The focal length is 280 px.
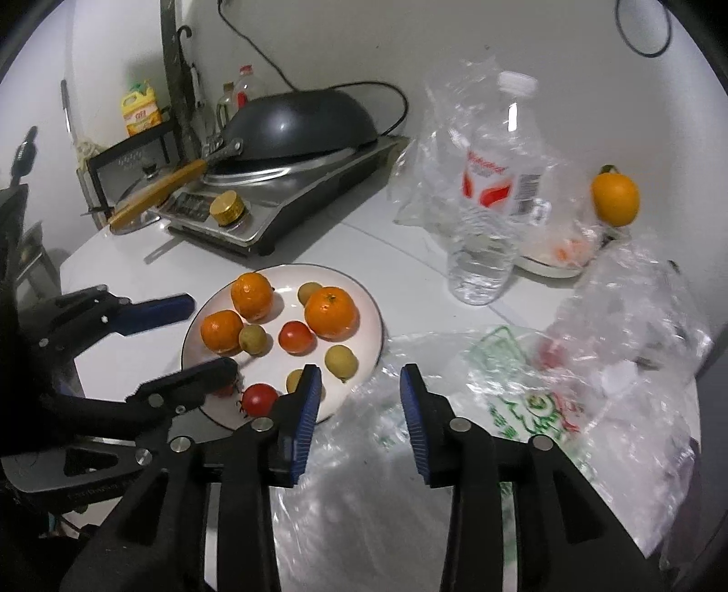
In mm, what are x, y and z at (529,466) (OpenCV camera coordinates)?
(47, 47, 57)

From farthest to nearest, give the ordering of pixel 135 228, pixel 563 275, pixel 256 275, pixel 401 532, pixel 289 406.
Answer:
pixel 135 228
pixel 563 275
pixel 256 275
pixel 401 532
pixel 289 406

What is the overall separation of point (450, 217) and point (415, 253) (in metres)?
0.066

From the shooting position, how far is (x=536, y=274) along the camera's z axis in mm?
310

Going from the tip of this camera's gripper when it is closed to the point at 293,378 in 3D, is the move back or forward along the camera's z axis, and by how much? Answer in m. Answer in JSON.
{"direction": "forward", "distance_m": 0.063}

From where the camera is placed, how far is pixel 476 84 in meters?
0.260

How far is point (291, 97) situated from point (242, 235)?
0.274 meters

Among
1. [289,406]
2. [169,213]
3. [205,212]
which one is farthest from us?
[169,213]

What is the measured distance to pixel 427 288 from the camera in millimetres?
299

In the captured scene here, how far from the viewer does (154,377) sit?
0.720 feet

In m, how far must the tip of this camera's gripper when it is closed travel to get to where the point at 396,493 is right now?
0.103

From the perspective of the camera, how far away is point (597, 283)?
0.535 ft

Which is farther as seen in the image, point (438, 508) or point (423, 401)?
point (438, 508)

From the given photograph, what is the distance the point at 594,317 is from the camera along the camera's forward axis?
16.8cm

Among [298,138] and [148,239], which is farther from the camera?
[148,239]

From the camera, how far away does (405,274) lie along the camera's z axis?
0.316 meters

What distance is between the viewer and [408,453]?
0.581 ft

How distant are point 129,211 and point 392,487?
450 mm

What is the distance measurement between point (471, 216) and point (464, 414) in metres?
0.166

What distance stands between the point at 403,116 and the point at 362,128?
0.489 ft

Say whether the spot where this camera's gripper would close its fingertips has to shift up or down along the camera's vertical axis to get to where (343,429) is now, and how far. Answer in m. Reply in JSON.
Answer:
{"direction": "down", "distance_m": 0.050}

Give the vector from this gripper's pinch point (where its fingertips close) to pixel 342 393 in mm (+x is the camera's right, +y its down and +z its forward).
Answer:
(-14, 36, 75)

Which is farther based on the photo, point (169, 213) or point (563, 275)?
point (169, 213)

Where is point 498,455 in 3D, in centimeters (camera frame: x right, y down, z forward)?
(4.1, 4.7, 6.6)

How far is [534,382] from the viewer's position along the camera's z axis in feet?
0.607

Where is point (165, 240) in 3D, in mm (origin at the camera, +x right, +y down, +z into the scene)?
(-355, -105, 414)

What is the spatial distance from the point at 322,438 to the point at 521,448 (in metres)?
0.128
